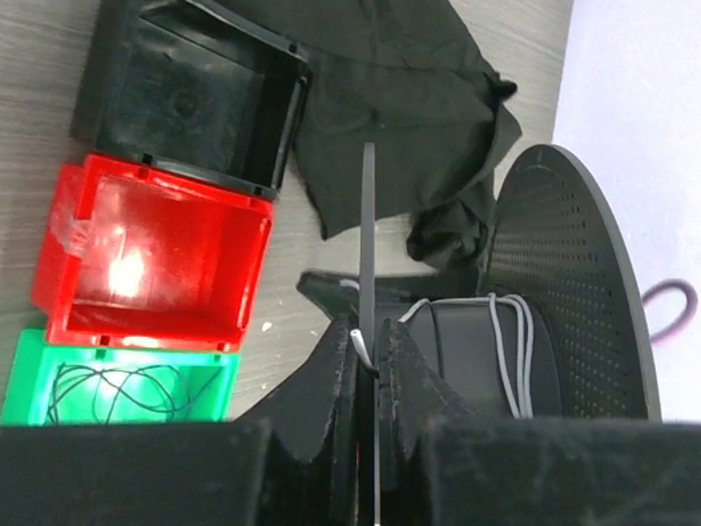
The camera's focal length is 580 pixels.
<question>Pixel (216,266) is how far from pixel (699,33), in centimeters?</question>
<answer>72.3 cm</answer>
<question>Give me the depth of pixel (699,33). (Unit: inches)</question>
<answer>30.0 in</answer>
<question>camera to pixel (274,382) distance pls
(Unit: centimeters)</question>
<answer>59.5 cm</answer>
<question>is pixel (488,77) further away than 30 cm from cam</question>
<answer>yes</answer>
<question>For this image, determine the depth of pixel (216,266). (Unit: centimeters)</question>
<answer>51.5 cm</answer>
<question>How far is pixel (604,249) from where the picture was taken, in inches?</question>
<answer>6.0 in</answer>
